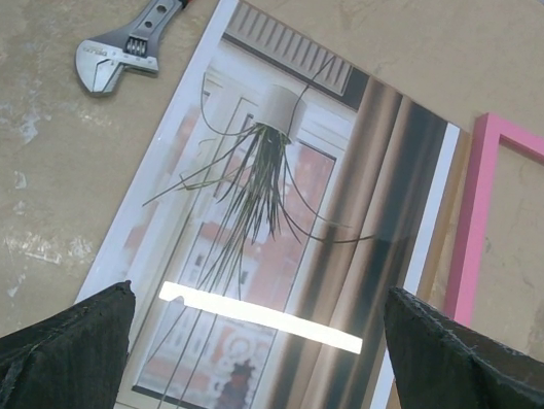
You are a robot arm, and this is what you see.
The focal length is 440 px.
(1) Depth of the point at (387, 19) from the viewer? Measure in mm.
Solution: 509 mm
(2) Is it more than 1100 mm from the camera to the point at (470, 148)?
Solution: no
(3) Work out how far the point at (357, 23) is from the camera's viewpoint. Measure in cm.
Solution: 49.5 cm
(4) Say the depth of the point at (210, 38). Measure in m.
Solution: 0.431 m
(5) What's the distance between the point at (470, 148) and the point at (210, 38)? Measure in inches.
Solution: 12.4 in
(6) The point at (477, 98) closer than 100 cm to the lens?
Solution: yes
